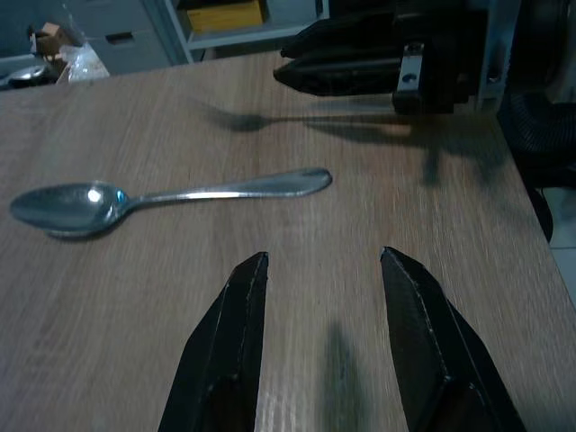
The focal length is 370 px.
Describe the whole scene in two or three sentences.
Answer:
A shiny metal spoon lies on a wood-grain tabletop in dim light. Two dark gripper fingers reach in from the bottom edge, and another dark mechanical gripper extends in from the upper right. Grey furniture with a shelf is visible in the background.
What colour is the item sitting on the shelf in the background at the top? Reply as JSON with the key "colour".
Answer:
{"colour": "yellow"}
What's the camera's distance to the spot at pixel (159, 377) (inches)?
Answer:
The depth is 7.2 in.
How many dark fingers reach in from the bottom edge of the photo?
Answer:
Two dark fingers reach in from the bottom edge.
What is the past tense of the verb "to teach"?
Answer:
Taught
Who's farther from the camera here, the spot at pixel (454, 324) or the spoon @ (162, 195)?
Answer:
The spoon @ (162, 195) is further.
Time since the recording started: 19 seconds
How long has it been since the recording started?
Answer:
It has been 19 seconds since the recording started.
